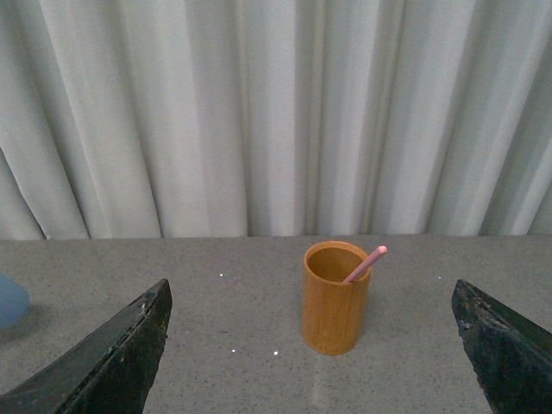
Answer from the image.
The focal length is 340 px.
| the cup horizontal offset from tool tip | Right by 5.8 cm |
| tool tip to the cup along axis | 21.5 cm |
